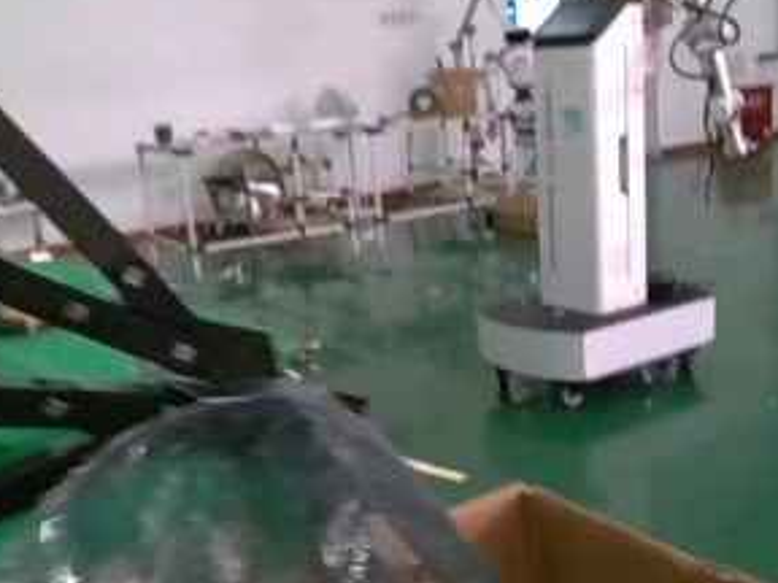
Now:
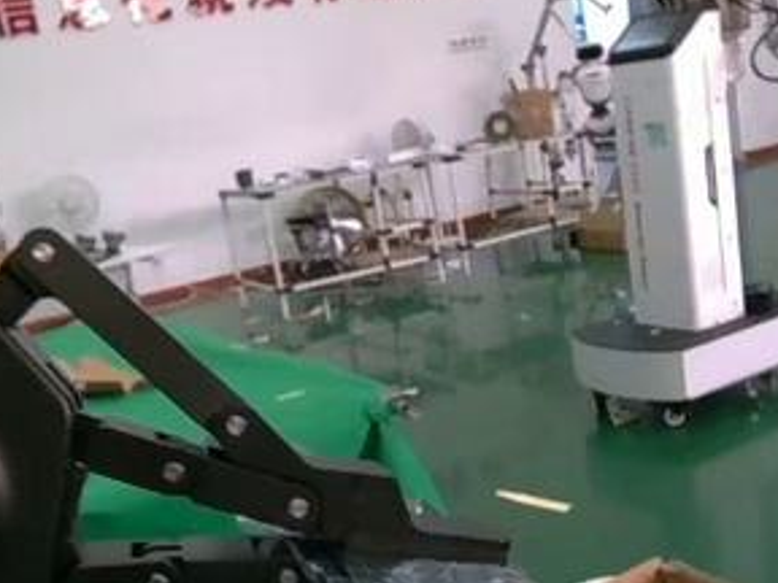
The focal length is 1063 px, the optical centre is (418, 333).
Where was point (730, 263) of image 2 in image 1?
[636, 251]
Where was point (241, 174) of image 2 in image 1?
[160, 129]
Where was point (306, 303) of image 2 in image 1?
[218, 264]
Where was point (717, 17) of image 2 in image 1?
[640, 10]
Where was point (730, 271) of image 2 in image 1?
[635, 259]
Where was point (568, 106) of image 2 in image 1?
[493, 88]
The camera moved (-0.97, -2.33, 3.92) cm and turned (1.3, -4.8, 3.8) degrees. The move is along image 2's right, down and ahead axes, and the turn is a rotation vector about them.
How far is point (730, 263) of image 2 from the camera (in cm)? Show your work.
Match in image 1: (636, 251)
Lens distortion: small
With the camera's turn undone = (636, 251) rotated by (-1.3, 4.8, -3.8) degrees = (725, 256)
Shift in y = 256 - 263 = -7 px, too small to triangulate
Estimated depth ≈ 322.5 cm
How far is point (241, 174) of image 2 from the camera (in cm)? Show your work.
Match in image 1: (160, 129)
Lens distortion: small
With the camera's turn undone = (160, 129) rotated by (-1.3, 4.8, -3.8) degrees = (242, 171)
Shift in y = 171 - 174 = -3 px, too small to triangulate
Estimated depth ≈ 617.2 cm
